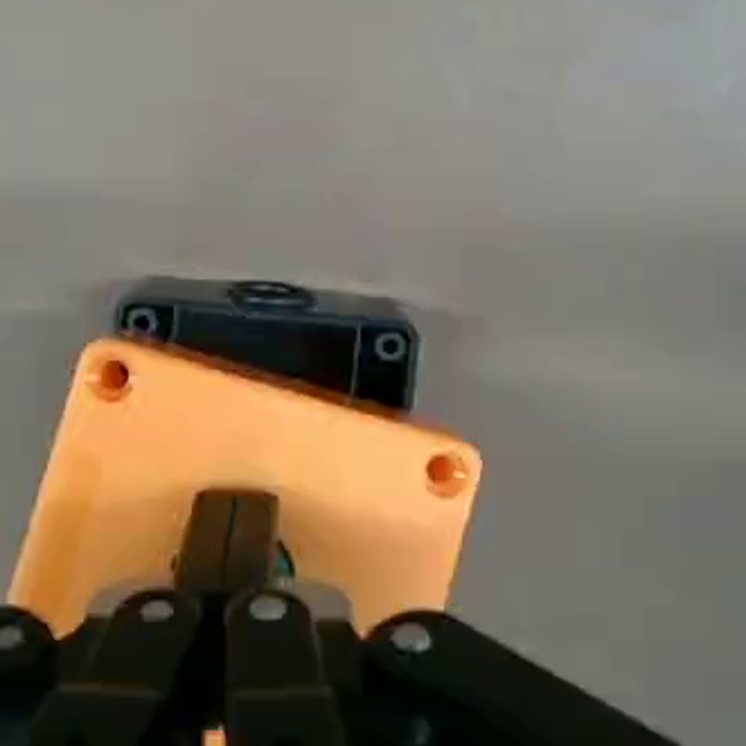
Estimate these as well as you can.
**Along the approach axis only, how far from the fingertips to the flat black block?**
2 in

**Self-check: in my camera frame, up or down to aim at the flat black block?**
up

